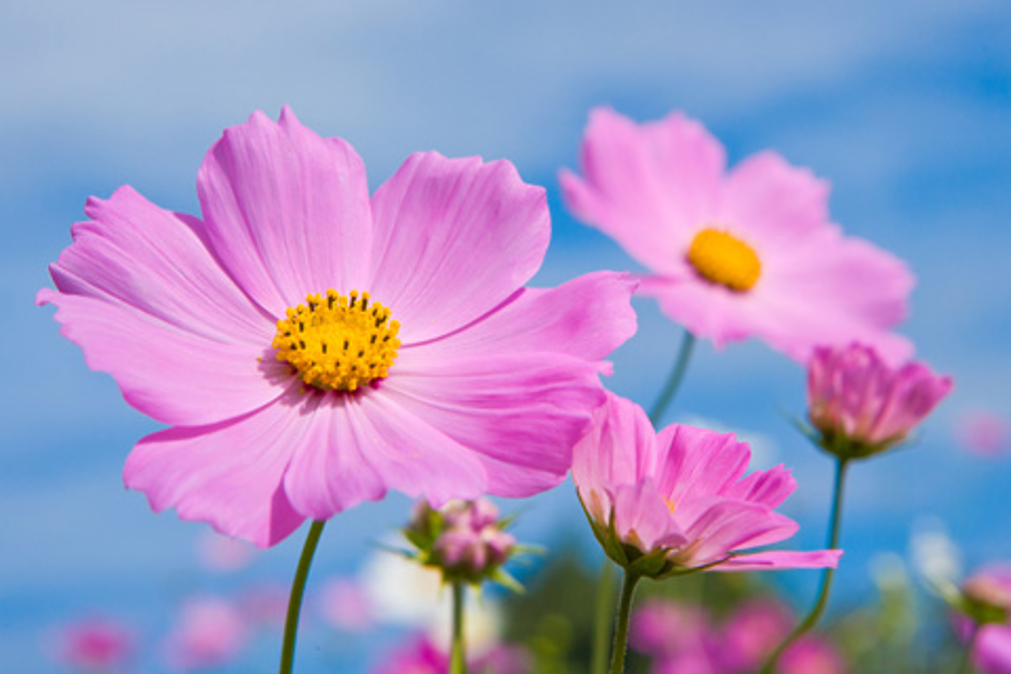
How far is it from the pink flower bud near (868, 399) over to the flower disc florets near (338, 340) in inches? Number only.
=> 4.1
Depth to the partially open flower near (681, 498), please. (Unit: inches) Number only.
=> 8.7
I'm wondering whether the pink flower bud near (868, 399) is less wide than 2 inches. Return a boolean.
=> true
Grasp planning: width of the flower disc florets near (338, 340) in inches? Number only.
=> 0.6
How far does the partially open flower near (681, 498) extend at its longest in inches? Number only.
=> 1.3
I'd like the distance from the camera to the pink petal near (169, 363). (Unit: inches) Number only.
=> 8.9
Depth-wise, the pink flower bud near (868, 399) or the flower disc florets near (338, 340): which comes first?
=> flower disc florets
